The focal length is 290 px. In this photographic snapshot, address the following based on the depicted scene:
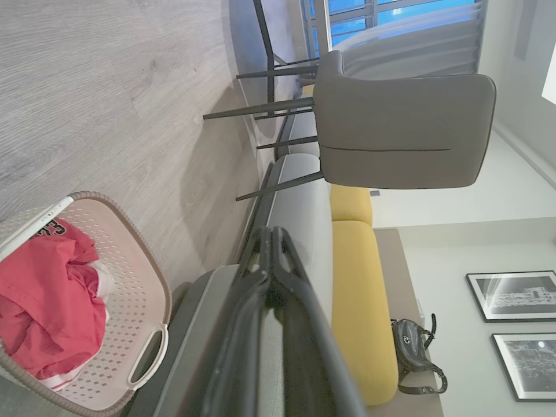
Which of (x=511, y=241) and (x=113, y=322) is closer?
(x=113, y=322)

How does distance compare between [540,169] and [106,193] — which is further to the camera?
[540,169]

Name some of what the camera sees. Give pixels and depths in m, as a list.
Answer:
- basket (141, 300): 0.534 m

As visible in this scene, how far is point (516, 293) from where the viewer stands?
6.822 feet

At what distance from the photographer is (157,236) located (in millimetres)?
738

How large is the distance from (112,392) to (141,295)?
6.21 inches

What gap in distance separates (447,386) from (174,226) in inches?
77.80

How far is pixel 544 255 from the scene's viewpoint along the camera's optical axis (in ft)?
7.440

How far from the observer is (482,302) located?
6.867 feet

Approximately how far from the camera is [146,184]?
71.5 centimetres

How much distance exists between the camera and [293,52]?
9.421 feet

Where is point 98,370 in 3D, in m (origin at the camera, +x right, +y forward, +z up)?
(-0.298, 0.465, -0.269)

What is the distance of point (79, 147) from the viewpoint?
0.537 meters

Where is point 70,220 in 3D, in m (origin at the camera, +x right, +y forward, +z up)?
(-0.335, 0.448, -0.019)

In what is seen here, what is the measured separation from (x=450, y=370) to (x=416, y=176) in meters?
1.586

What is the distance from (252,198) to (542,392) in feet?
6.707

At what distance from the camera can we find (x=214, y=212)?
1.046 m

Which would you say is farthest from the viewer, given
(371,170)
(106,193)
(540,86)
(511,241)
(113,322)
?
(540,86)
